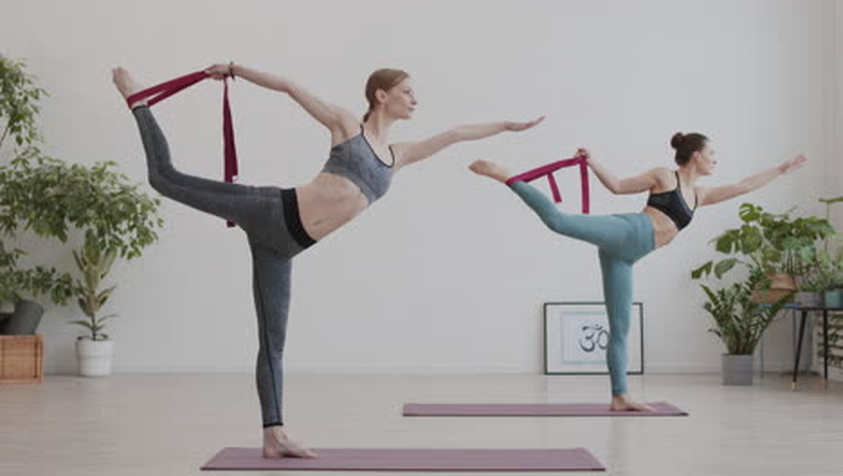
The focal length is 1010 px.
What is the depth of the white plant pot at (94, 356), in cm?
716.0
